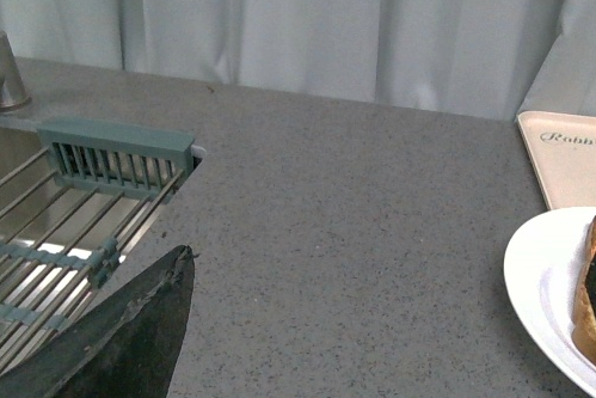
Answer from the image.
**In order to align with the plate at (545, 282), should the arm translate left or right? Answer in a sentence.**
Relative to the gripper, the plate at (545, 282) is on the right.

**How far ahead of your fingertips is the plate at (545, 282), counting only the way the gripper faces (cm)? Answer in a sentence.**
The forward offset of the plate at (545, 282) from the gripper's fingertips along the approach axis is 21.7 centimeters.

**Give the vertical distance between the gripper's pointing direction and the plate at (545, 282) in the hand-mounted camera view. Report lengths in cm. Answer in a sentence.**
The up/down move of the end effector in its own frame that lines it up with the plate at (545, 282) is 20.4 centimeters down.

